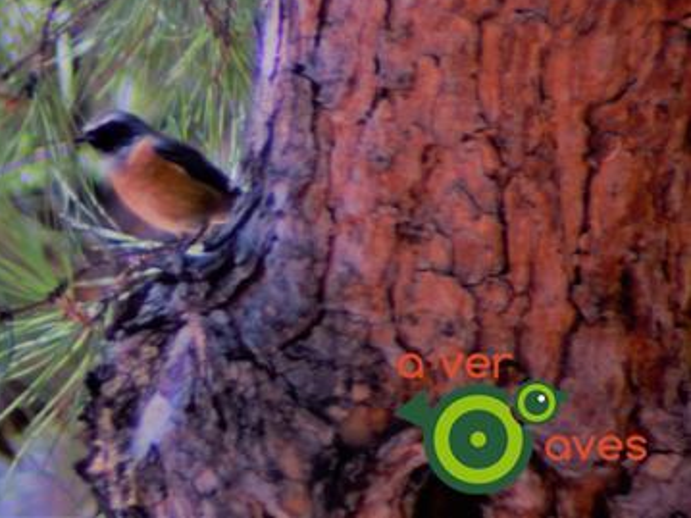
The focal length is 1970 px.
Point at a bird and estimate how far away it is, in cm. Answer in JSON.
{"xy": [156, 176], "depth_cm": 106.8}
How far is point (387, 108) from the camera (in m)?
0.741
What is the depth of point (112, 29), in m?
0.927
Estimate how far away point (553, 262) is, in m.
0.735
